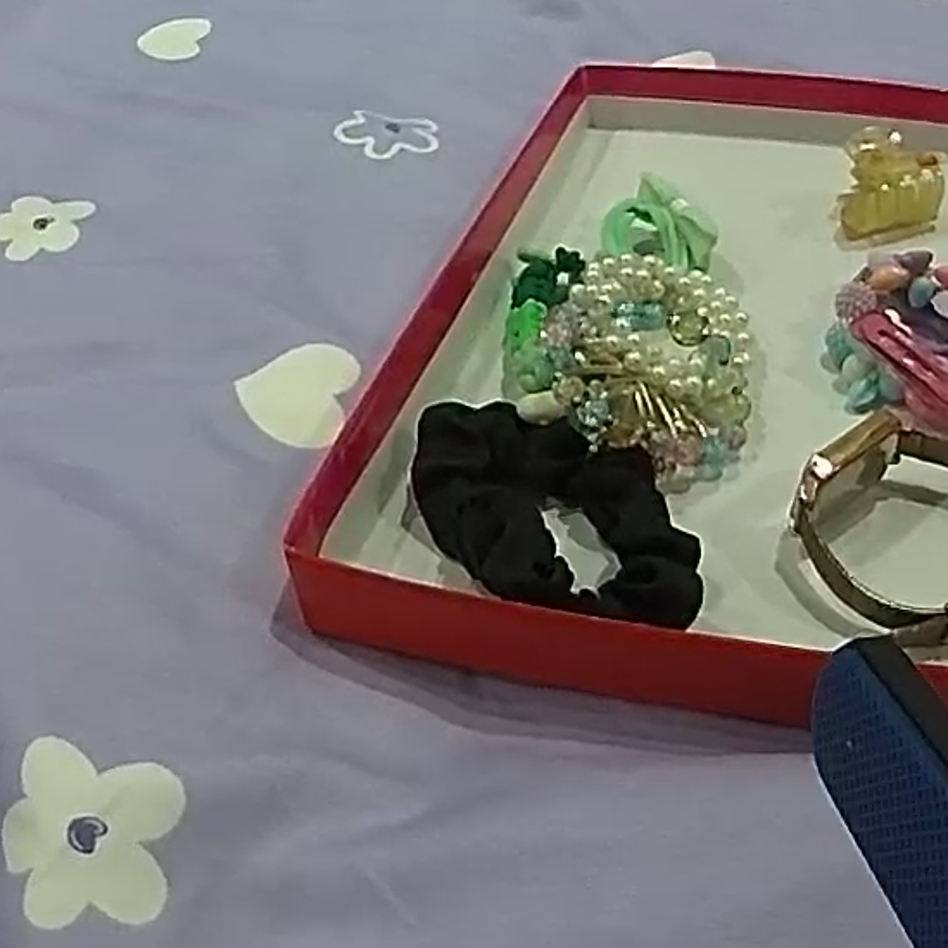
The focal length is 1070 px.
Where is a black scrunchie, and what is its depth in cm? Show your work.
Pixel: (480, 480)
Opposite edges: (411, 486), (689, 533)
Span in the image = sqrt((689 - 411)^2 + (533 - 486)^2) = 282 px
True span ≈ 7.1 cm
Depth = focal length * true span / span in the image = 1070 * 7.1 / 282 = 26.9 cm
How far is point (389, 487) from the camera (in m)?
0.28
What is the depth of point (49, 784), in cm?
20.7
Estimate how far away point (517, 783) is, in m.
0.20
